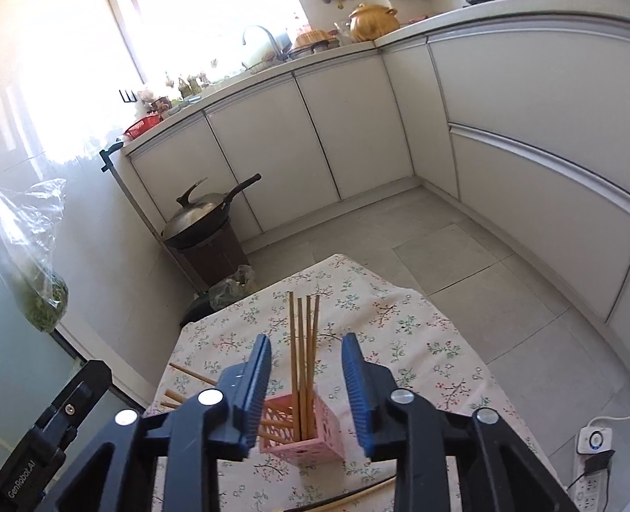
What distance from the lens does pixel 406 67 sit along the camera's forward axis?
89.0 cm

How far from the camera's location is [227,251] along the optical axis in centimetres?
109.9

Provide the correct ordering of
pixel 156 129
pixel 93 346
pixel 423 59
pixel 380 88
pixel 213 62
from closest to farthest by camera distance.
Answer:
pixel 93 346 → pixel 423 59 → pixel 156 129 → pixel 380 88 → pixel 213 62

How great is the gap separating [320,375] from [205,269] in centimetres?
81.8

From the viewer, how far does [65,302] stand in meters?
0.307

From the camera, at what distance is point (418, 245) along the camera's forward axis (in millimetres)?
1038

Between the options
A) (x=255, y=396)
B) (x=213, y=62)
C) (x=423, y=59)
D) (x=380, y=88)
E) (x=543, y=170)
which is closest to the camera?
(x=255, y=396)

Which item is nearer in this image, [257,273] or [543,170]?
[543,170]

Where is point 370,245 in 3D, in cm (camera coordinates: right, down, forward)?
(22.5, -4.3, 114.5)

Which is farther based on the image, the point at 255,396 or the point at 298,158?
the point at 298,158

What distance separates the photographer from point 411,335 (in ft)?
1.436

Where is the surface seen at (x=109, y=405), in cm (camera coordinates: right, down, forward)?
(-43.5, 30.8, 42.4)

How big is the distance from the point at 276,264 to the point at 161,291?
1.701 feet

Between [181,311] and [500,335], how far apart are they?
114.1cm

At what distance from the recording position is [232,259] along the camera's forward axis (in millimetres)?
1124

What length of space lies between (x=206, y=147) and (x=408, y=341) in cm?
108.5

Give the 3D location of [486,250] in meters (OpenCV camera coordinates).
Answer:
(0.607, -0.029, 0.883)

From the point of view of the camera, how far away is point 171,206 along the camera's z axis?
3.862 ft

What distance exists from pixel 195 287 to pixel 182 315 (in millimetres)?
145

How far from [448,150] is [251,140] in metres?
0.792

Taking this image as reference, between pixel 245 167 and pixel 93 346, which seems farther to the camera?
pixel 245 167

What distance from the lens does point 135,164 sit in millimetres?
1043

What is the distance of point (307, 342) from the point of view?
0.294 m
